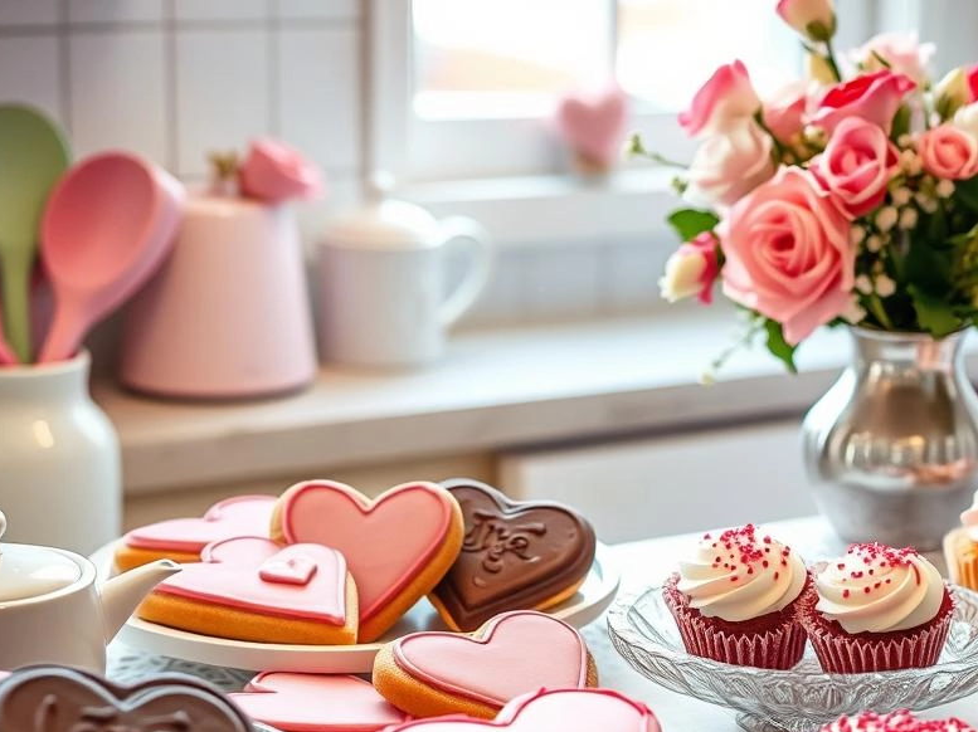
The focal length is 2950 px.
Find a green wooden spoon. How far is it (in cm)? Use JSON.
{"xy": [11, 199], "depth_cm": 158.0}
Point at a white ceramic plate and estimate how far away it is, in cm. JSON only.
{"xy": [340, 653], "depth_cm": 107.5}
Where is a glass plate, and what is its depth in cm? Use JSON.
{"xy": [812, 684], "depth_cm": 103.3}
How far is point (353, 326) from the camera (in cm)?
174.6
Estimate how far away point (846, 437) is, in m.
1.28
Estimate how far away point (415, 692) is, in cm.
102.3
